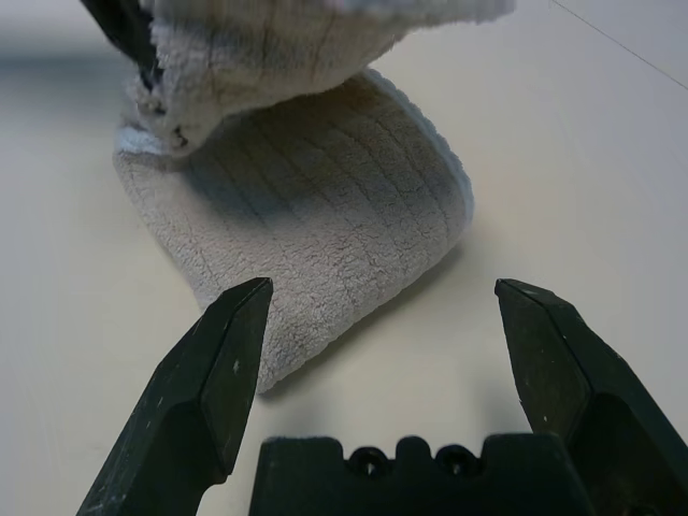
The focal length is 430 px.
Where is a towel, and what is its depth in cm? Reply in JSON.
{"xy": [333, 194], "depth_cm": 17.9}
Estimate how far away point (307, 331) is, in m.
0.160
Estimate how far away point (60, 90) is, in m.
0.230
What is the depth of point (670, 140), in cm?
30.9
